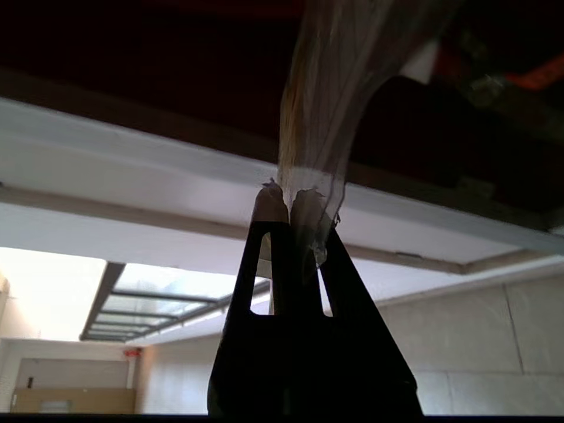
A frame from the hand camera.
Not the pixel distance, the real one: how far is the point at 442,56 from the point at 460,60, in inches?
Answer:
0.5
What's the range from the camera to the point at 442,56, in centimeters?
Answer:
28.6
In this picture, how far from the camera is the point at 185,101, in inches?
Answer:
10.4
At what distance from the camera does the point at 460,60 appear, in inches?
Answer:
11.0
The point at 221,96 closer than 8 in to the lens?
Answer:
No
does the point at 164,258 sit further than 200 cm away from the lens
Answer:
No
